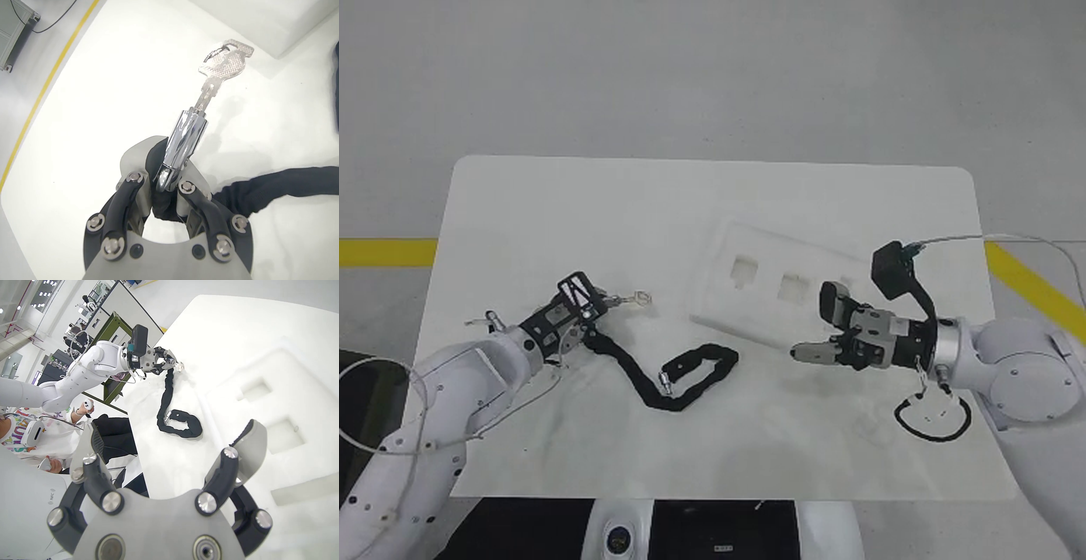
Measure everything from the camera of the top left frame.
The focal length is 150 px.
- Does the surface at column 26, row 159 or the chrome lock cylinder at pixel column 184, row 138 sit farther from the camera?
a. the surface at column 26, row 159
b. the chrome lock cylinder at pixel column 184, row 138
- a
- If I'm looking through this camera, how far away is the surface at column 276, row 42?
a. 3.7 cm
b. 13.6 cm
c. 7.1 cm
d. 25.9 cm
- b
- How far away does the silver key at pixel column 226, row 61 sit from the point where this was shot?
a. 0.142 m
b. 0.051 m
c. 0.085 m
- c
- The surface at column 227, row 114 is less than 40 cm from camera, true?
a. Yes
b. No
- a
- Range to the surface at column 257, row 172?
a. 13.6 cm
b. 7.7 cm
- a
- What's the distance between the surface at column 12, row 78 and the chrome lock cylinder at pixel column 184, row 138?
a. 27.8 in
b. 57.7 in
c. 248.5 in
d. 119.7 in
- d
